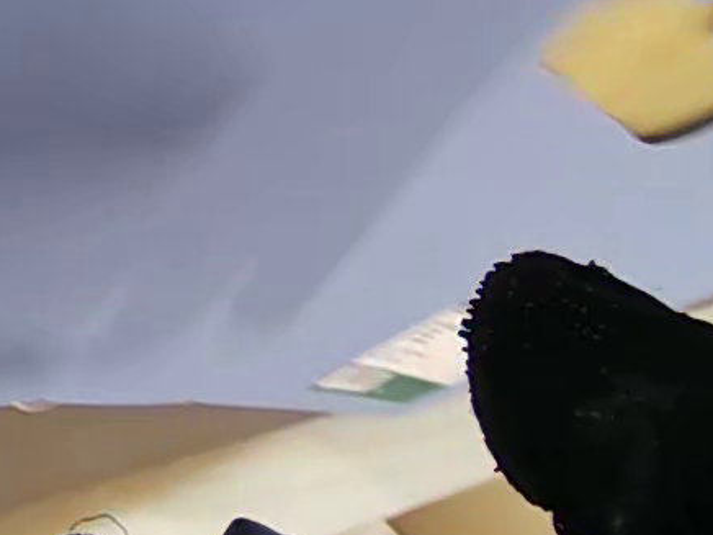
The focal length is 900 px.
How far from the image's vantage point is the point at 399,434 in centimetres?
47.6

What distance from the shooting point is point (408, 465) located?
470mm

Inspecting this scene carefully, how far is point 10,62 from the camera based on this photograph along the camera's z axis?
14.2 centimetres

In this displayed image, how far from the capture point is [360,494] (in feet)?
1.49

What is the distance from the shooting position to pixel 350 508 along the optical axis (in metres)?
0.45

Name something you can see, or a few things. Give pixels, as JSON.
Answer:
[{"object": "envelope", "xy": [87, 116]}]

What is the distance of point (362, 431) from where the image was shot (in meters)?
0.47
